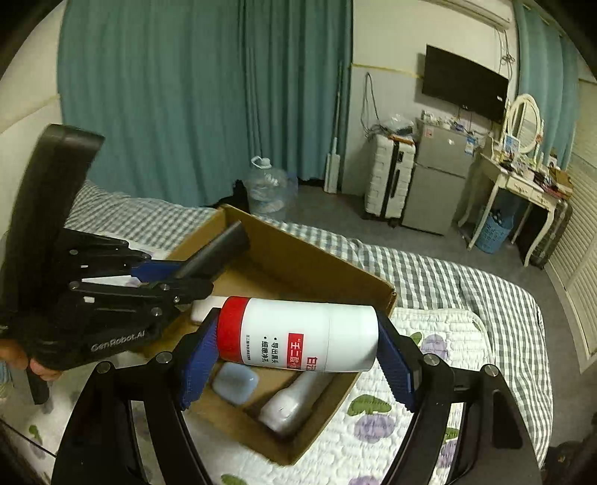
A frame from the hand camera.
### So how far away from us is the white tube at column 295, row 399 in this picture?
The white tube at column 295, row 399 sits about 7.5 in away.

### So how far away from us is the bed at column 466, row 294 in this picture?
The bed at column 466, row 294 sits about 11.9 in away.

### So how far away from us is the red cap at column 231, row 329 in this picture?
The red cap at column 231, row 329 sits about 3.8 in away.

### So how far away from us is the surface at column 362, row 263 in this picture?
The surface at column 362, row 263 sits about 14.2 in away.

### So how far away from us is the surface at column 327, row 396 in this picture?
The surface at column 327, row 396 sits about 7.3 in away.

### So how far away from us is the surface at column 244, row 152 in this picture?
The surface at column 244, row 152 sits about 77.8 in away.

